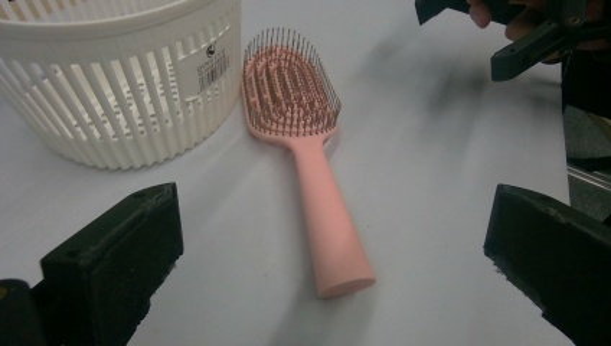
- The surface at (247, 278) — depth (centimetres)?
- ~17.5 cm.
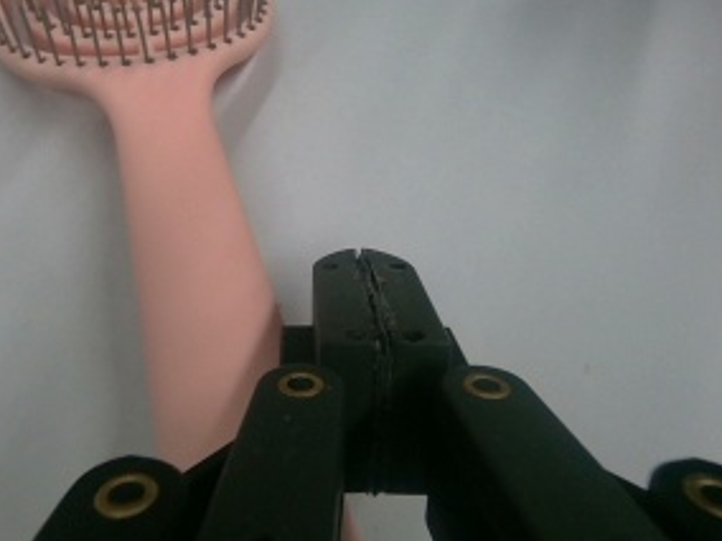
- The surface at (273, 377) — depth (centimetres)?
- ~6.7 cm.
